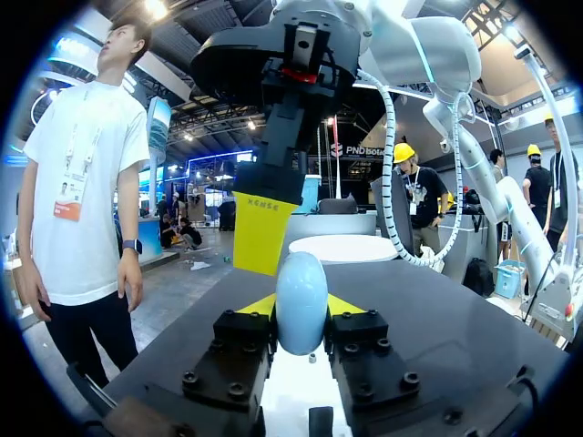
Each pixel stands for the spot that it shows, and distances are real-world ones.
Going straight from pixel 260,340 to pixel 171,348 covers 0.27 m.
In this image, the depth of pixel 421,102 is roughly 3.21 m.
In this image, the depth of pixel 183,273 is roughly 2.25 m.
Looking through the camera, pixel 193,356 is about 0.19 m away.
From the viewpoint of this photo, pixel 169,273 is 2.18 m away.
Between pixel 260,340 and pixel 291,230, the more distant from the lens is pixel 291,230.
